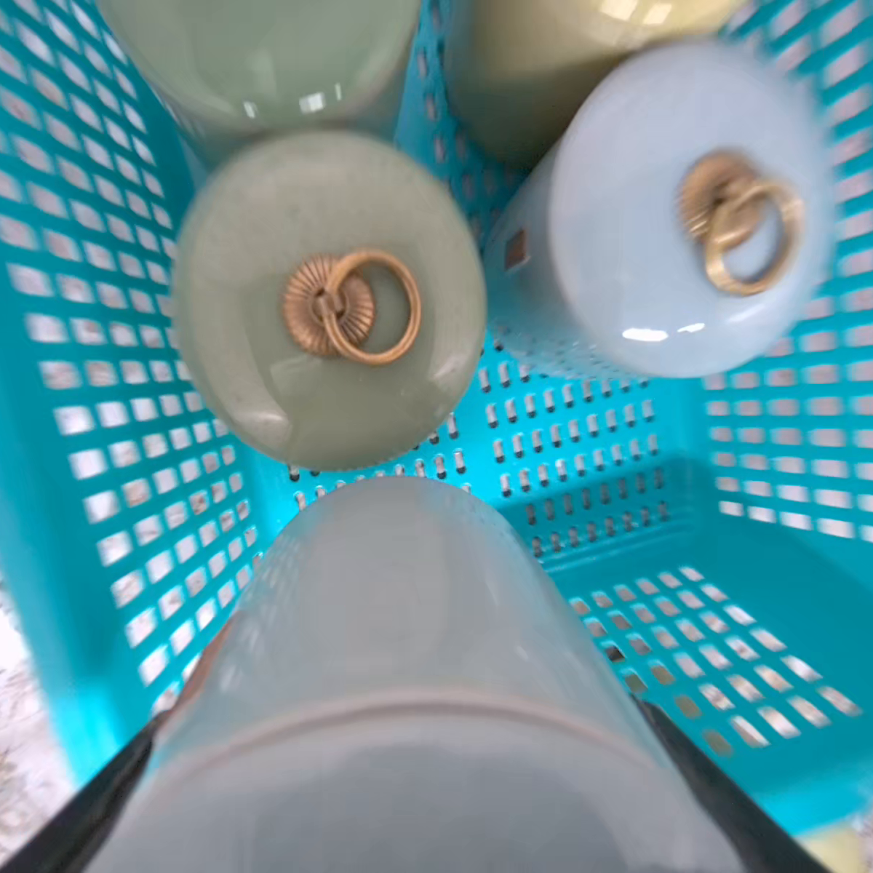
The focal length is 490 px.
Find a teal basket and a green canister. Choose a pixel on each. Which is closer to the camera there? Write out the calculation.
Teal basket: at (791, 525), depth: about 18.9 cm
Green canister: at (330, 307), depth: about 11.0 cm
Compare the depths: 11.0 < 18.9
Closer to the camera: green canister
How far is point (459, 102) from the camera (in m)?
0.185
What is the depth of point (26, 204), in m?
0.120
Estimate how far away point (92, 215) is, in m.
0.144
